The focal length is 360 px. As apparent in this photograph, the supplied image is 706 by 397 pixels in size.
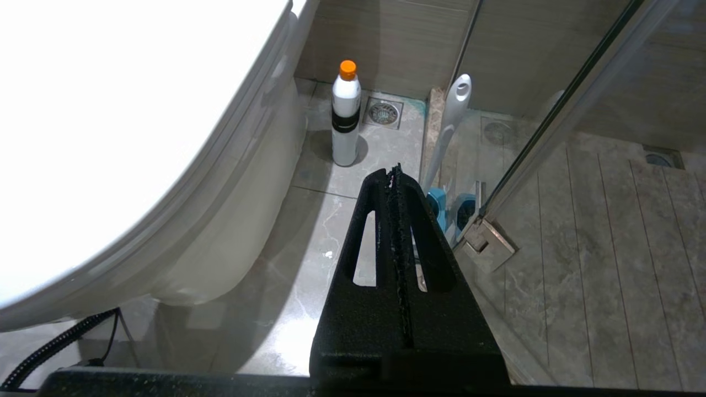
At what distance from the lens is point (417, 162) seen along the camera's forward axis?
2.887 feet

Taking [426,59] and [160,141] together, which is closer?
[160,141]

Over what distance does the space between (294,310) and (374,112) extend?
546 mm

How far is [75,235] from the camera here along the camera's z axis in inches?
12.90

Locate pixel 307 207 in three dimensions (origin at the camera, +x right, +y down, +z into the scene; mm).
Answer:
(-104, 18, 815)

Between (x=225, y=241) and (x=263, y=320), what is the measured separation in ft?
0.579

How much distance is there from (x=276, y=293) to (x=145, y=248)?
40.7 cm

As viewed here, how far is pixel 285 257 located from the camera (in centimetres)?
75.8

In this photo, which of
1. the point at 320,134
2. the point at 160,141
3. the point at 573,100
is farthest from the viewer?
the point at 320,134

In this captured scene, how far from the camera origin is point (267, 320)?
0.695 meters

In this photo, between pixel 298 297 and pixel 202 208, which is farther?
pixel 298 297

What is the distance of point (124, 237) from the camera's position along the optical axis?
0.326 metres

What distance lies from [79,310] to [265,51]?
372 millimetres

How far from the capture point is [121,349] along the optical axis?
669 millimetres

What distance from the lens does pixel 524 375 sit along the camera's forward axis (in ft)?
2.043

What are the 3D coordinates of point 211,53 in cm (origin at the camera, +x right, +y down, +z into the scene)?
(-18.7, -19.4, 46.7)

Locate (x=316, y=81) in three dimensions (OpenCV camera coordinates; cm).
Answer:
(-10.2, -33.2, 99.5)

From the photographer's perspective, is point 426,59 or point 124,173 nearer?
point 124,173

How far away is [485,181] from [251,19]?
39.6 centimetres

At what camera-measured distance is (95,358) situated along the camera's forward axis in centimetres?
64.7

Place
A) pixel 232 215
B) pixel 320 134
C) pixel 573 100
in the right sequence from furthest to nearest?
1. pixel 320 134
2. pixel 232 215
3. pixel 573 100

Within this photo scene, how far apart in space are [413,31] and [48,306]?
2.645 ft

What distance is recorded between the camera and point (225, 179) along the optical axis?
1.426 feet
